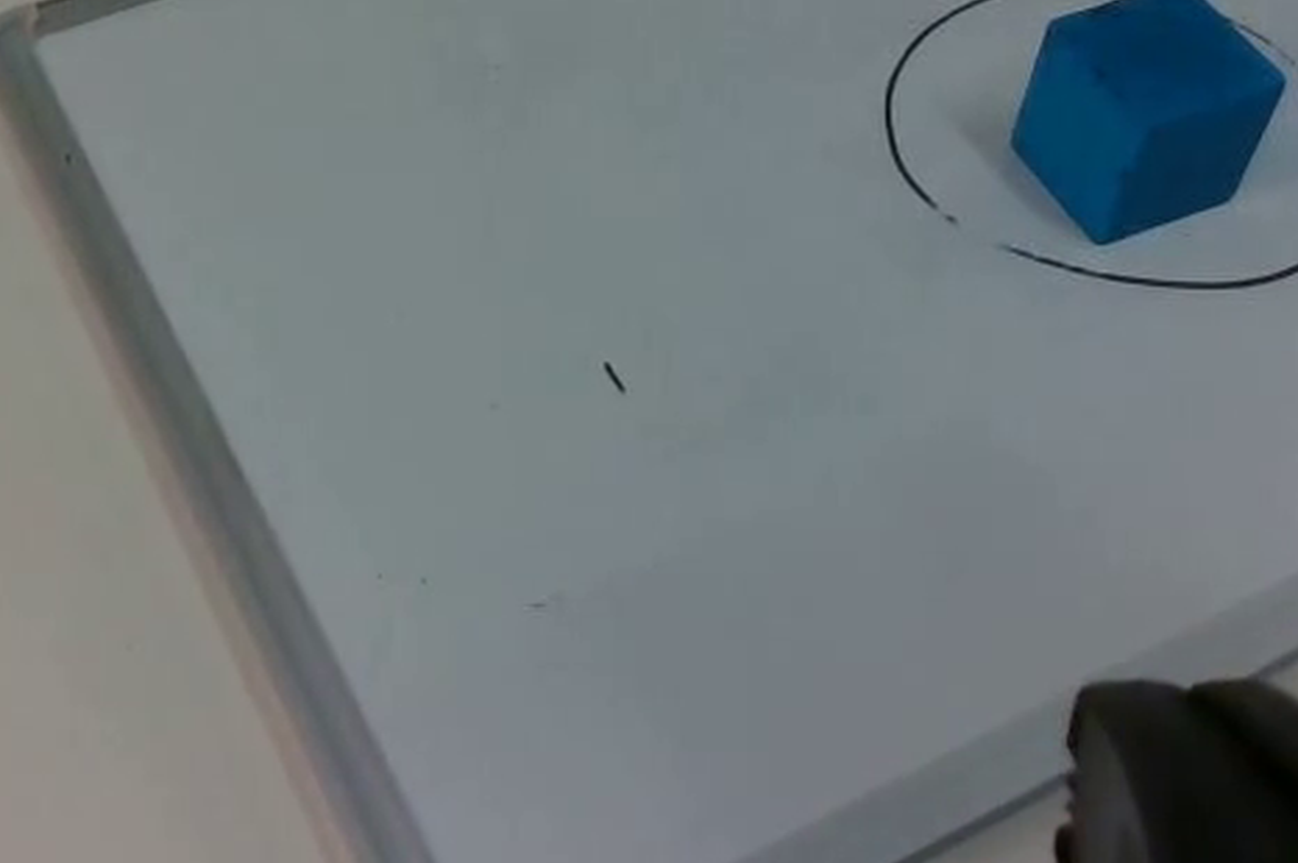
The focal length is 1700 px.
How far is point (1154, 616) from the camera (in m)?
0.432
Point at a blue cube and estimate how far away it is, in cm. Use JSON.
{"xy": [1148, 104], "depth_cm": 48.1}
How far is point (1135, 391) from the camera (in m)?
0.479
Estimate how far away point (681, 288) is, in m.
0.508
